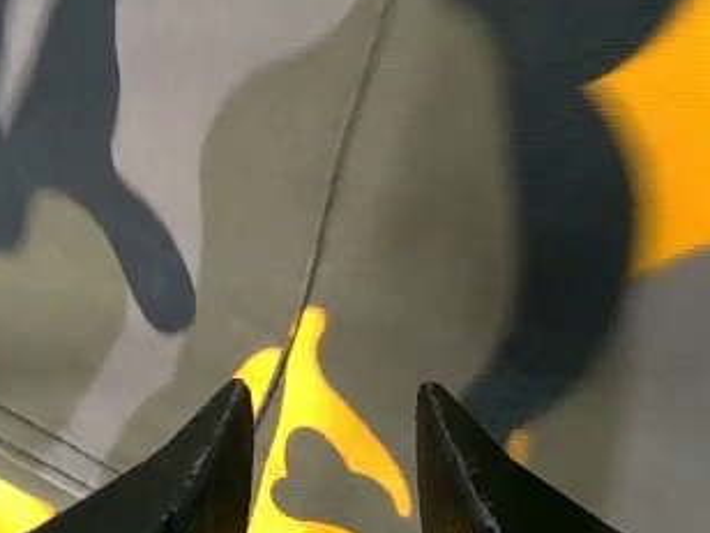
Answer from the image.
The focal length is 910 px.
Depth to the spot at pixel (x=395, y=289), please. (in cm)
17 cm.
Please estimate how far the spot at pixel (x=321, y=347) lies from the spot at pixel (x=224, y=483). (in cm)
The distance is about 7 cm.
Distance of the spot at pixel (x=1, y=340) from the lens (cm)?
Looks like 21 cm.
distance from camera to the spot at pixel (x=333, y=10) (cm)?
15 cm, roughly.
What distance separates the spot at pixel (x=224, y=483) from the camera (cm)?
Somewhere near 10 cm.
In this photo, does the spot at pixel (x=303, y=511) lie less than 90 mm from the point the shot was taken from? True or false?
False.
